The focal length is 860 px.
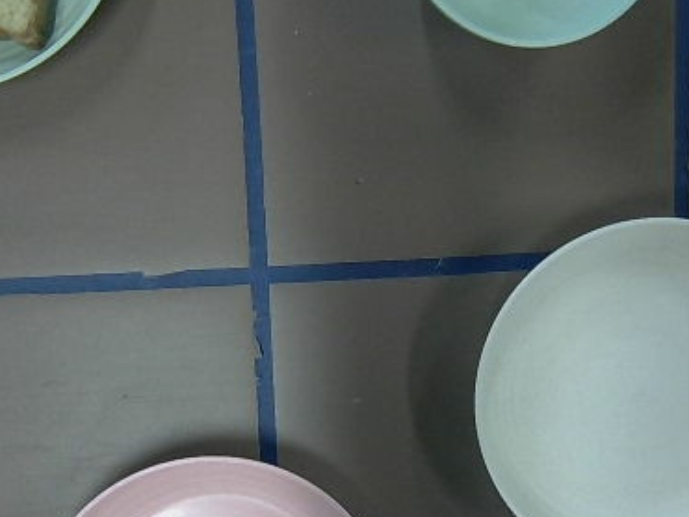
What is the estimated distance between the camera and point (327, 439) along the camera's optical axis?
49.8 centimetres

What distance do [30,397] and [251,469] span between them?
0.13 metres

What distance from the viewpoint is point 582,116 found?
1.613 ft

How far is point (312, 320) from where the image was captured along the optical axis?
1.620 feet

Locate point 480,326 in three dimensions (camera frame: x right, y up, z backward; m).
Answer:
(0.079, -0.039, -0.496)

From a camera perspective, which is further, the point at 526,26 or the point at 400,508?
the point at 400,508

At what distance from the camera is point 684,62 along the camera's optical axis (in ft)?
1.61

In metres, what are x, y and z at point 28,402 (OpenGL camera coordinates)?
(-0.181, -0.083, -0.492)

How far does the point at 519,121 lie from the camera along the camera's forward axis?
491 millimetres

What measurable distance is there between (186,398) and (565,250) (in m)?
0.23

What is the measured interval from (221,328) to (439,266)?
13.0cm

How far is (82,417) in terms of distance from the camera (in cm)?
49.3

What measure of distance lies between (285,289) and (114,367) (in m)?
0.11

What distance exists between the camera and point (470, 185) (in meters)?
0.49

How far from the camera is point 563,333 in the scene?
0.49 metres

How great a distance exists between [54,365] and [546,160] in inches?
11.97

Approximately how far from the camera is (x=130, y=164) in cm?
48.6

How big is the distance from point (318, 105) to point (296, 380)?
15.7 cm

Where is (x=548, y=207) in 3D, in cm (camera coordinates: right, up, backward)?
(11.7, 2.9, -49.4)
